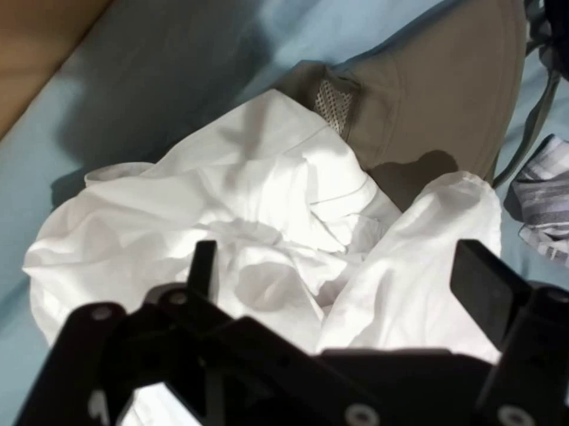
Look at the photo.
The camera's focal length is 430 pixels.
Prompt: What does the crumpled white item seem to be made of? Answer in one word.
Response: Fabric

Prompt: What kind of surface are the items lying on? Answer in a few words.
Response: A light blue surface

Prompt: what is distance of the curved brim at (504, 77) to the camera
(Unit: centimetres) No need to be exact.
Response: 31

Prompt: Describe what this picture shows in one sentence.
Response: A black robotic gripper is positioned over a crumpled white cloth, with a brown brimmed hat and a piece of plaid fabric nearby on a light blue surface.

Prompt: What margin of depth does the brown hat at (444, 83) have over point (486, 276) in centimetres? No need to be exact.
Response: 16

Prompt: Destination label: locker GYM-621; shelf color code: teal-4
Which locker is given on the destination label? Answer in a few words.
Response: GYM-621

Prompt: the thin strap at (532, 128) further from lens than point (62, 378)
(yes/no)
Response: Yes

